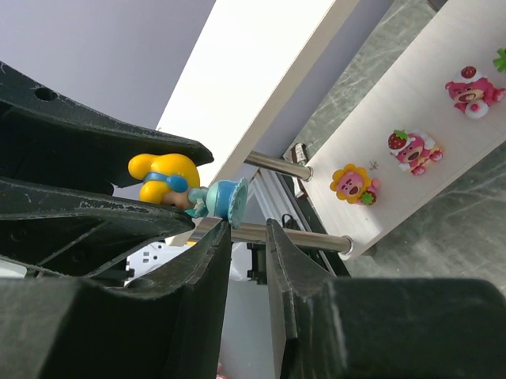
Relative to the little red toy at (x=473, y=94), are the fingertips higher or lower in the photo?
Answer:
lower
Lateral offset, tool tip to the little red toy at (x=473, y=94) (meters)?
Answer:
0.238 meters to the right
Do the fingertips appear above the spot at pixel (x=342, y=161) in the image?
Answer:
no
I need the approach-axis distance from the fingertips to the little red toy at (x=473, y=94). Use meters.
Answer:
0.214 meters
